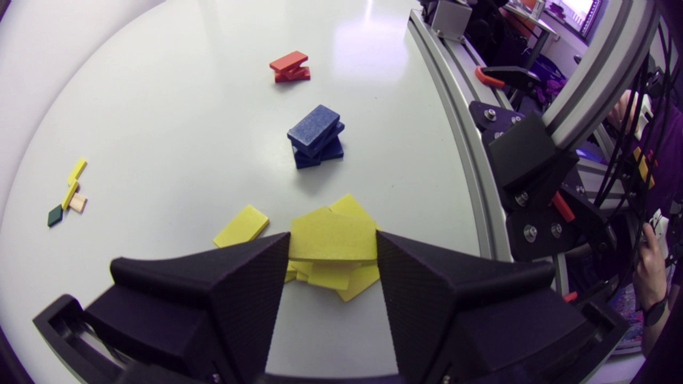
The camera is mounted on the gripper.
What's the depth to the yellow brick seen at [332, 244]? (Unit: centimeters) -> 13.5 cm
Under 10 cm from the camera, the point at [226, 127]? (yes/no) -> no
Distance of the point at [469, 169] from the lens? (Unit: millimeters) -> 201 mm
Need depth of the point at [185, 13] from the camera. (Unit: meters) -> 0.432 m
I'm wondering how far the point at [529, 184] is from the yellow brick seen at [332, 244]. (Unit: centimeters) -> 15.2 cm
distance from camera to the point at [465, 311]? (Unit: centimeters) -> 4.8 cm
